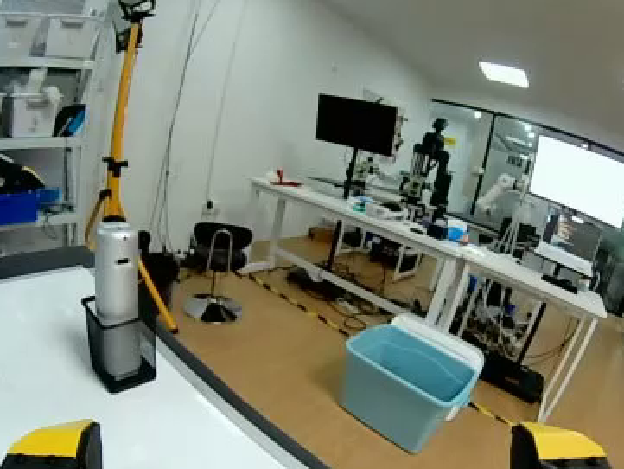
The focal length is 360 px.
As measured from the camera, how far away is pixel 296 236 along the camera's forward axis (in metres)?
4.129

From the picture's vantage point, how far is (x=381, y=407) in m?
1.352

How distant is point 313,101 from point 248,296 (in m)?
2.231

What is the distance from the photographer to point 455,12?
111.25 inches

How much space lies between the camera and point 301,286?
9.276ft

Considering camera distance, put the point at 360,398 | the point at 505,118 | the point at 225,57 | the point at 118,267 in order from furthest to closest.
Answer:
the point at 505,118, the point at 225,57, the point at 360,398, the point at 118,267

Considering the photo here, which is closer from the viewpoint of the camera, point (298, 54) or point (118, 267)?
point (118, 267)

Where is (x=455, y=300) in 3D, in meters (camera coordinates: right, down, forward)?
(0.770, 0.339, 1.823)

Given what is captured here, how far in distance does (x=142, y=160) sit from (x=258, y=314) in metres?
1.409

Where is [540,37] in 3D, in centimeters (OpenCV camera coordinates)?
(212.1, -191.5, 256.3)

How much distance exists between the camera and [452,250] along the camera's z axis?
170.6 cm

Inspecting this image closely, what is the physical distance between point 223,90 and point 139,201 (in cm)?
113.9

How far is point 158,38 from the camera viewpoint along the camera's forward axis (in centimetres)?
221.7

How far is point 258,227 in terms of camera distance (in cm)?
353.9

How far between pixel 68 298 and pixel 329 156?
3748mm

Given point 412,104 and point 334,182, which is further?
point 412,104

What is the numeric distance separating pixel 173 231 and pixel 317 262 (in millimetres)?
1362

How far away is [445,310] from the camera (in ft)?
6.154

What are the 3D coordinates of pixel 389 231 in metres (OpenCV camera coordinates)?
(0.407, -0.022, 1.886)

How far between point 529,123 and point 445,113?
57.17 inches

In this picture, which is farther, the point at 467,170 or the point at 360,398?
the point at 467,170

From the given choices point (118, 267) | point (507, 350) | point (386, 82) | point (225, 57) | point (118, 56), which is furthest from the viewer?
point (386, 82)

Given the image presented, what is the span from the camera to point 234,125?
9.849ft
